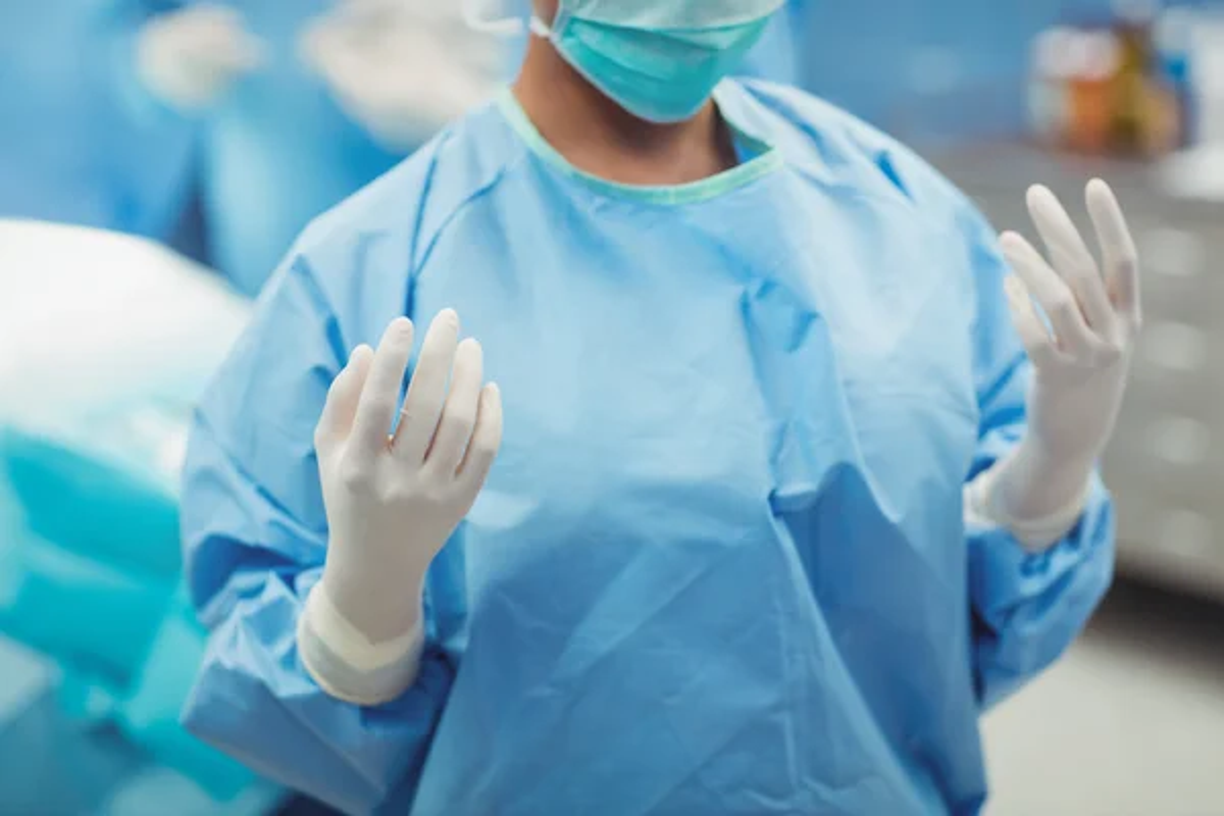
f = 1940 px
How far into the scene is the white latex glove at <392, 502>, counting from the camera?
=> 1.13m
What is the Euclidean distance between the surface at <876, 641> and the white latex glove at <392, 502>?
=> 0.36m
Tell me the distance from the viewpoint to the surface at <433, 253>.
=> 1.26m
